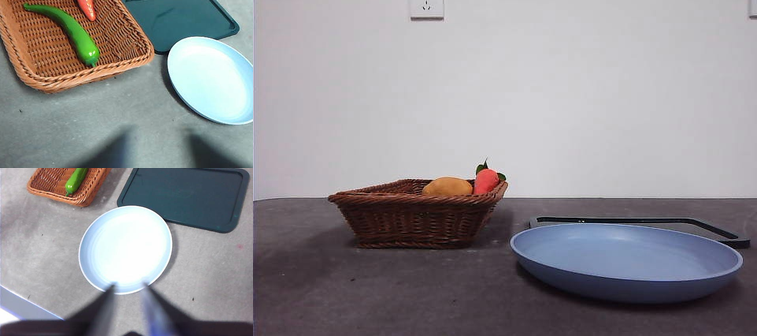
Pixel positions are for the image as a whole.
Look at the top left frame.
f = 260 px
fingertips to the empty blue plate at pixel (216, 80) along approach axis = 367 mm
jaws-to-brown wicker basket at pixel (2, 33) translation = Left by 199 mm, up by 8 mm, forward by 225 mm
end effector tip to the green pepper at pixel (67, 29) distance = 334 mm
